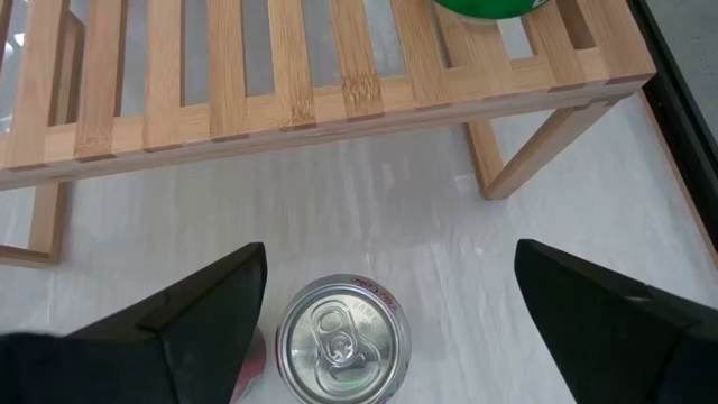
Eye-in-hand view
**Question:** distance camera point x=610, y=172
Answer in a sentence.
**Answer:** The distance between the camera and point x=610, y=172 comes out to 303 mm.

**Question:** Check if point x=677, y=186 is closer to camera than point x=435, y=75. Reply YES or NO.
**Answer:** NO

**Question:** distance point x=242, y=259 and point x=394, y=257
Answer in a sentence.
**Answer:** Taking depth into account, point x=242, y=259 and point x=394, y=257 are 209 mm apart.

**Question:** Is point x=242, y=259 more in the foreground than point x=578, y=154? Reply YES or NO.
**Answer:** YES

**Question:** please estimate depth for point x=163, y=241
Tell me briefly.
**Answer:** The picture puts point x=163, y=241 at a depth of 301 mm.

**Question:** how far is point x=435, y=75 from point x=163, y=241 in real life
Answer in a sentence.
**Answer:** Taking depth into account, point x=163, y=241 and point x=435, y=75 are 261 mm apart.

